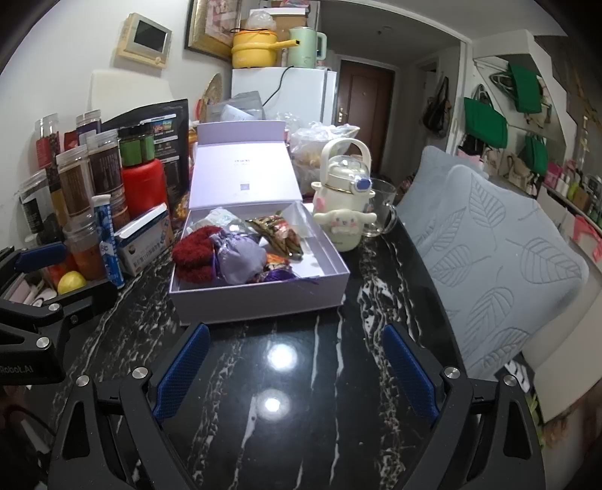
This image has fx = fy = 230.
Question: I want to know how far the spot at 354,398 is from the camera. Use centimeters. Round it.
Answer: 21 centimeters.

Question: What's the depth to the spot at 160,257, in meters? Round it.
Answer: 0.37 meters.

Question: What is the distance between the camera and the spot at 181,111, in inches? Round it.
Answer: 16 inches.

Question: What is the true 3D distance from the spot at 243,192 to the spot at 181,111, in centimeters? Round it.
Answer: 26 centimeters.

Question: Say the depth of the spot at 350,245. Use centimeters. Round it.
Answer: 40 centimeters.

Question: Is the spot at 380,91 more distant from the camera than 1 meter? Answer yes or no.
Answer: Yes.

